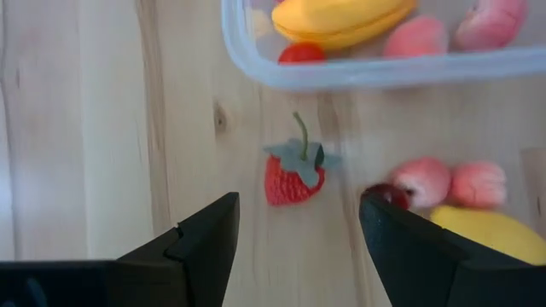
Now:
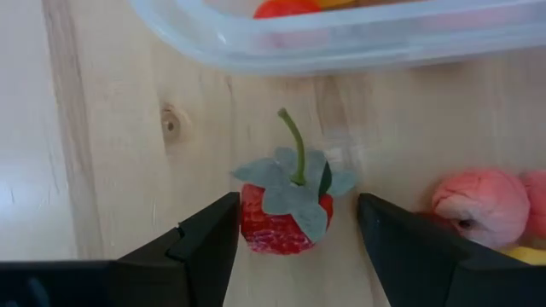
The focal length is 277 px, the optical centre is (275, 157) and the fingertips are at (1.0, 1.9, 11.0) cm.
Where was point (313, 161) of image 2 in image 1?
[312, 145]
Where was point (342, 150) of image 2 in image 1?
[335, 144]
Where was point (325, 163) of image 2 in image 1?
[319, 145]
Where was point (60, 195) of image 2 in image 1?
[143, 165]
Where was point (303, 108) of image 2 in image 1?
[309, 115]
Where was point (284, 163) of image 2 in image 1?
[294, 147]
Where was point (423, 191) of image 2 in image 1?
[387, 172]
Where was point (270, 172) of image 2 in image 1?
[285, 152]
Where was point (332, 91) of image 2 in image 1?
[329, 105]
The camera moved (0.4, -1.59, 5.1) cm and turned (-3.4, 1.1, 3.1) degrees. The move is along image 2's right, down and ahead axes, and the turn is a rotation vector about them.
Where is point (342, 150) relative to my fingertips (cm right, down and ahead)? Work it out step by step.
In image 1: (335, 144)
Lens distortion: small
With the camera's turn undone = (335, 144) rotated by (3.4, -1.1, -3.1) degrees = (329, 124)
Shift in y = 124 - 150 = -26 px
Pixels from centre = 124 - 157 = -33 px
Depth = (focal length × move down - pixels from centre × move ahead) / shift = (277 × (-1.59) - (-33) × 5.1) / (-26) = (-440.43 - (-168.3)) / (-26) = -272.13 / (-26) = 10.5 cm
Right of the camera = (x - centre x) × depth / focal length = (342 - 275) × 10.5 / 277 = 2.5 cm
Down from the camera = (y - centre y) × depth / focal length = (150 - 157) × 10.5 / 277 = -0.3 cm
From the fingertips = (right, down, depth) - fingertips = (2.5, -0.3, 10.5) - (1.0, 1.9, 11.0) = (1.5, -2.2, -0.5) cm
Between the fingers? no
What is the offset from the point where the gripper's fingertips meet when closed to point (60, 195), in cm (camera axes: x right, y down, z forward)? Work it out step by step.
In image 1: (143, 165)
Lens distortion: small
With the camera's turn undone = (143, 165) rotated by (3.4, -1.1, -3.1) degrees = (137, 156)
Shift in x = 137 - 60 = 77 px
Pixels from centre = 137 - 275 = -138 px
Depth = (focal length × move right - pixels from centre × move ahead) / shift = (277 × 0.4 - (-138) × 5.1) / 77 = (110.8 - (-703.8)) / 77 = 814.6 / 77 = 10.6 cm
Right of the camera = (x - centre x) × depth / focal length = (60 - 275) × 10.6 / 277 = -8.2 cm
Down from the camera = (y - centre y) × depth / focal length = (195 - 157) × 10.6 / 277 = 1.5 cm
From the fingertips = (right, down, depth) - fingertips = (-8.2, 1.5, 10.6) - (1.0, 1.9, 11.0) = (-9.2, -0.4, -0.4) cm
Between the fingers? no
